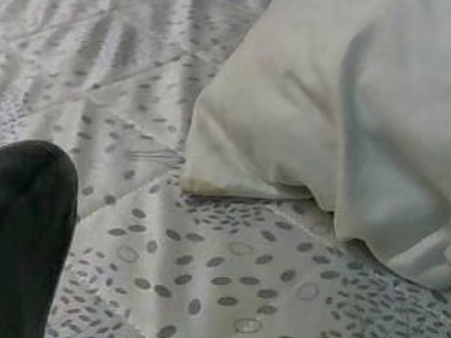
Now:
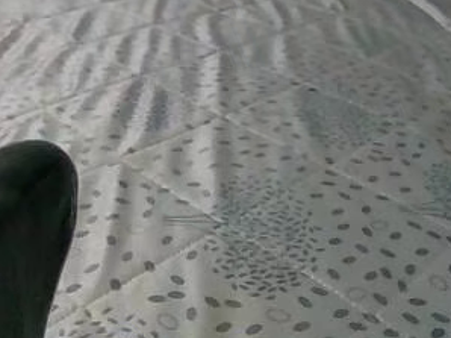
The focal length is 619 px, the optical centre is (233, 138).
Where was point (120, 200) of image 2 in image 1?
[82, 135]
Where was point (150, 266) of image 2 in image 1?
[111, 200]
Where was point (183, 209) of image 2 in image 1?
[148, 145]
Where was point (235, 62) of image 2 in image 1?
[208, 1]
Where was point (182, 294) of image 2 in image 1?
[143, 228]
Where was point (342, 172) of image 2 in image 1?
hidden
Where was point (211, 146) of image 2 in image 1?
[179, 82]
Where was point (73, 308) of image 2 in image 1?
hidden
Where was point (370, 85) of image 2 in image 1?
hidden
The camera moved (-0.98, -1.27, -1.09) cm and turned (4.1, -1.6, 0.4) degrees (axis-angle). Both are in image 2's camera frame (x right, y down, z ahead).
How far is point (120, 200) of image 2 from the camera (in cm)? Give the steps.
In image 1: (82, 135)
Lens distortion: small
Without the rotation = (82, 135) rotated by (-4.1, 1.6, -0.4) degrees = (100, 180)
Disparity in x = 100 - 120 = -20 px
Pixels from centre = 100 - 233 = -133 px
Depth = (focal length · move right - pixels from centre · move ahead) / disparity = (619 · (-0.98) - (-133) · (-1.09)) / (-20) = (-606.62 - 144.97) / (-20) = -751.59 / (-20) = 37.6 cm
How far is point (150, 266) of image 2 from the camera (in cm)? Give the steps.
In image 1: (111, 200)
Lens distortion: small
Without the rotation = (111, 200) rotated by (-4.1, 1.6, -0.4) degrees = (128, 246)
Disparity in x = 128 - 150 = -22 px
Pixels from centre = 128 - 233 = -105 px
Depth = (focal length · move right - pixels from centre · move ahead) / disparity = (619 · (-0.98) - (-105) · (-1.09)) / (-22) = (-606.62 - 114.45) / (-22) = -721.07 / (-22) = 32.8 cm
